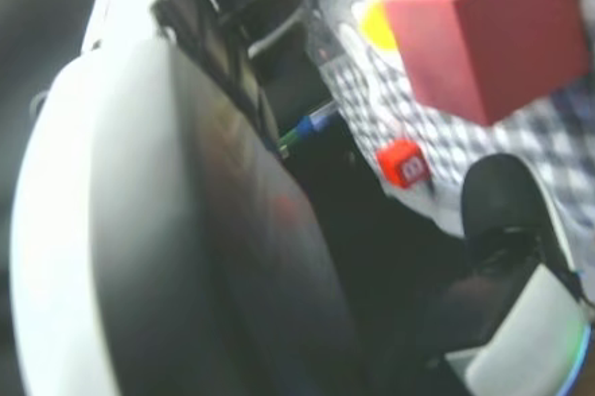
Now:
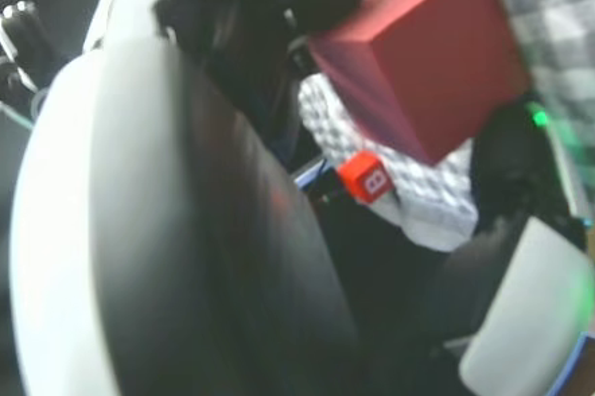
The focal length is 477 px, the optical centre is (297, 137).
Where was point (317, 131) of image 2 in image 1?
[353, 119]
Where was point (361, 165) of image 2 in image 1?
[398, 152]
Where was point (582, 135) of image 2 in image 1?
out of view
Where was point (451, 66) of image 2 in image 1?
[527, 33]
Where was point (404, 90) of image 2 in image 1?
[483, 51]
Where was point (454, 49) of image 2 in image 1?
[531, 17]
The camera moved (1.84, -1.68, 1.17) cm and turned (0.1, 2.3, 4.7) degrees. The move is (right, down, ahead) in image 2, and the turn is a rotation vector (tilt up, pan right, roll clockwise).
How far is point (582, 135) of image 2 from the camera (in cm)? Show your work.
Match in image 1: out of view, so can't triangulate
Depth ≈ 13.6 cm
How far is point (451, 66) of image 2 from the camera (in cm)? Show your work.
Match in image 1: (527, 33)
Lens distortion: too large to triangulate
Depth ≈ 13.2 cm
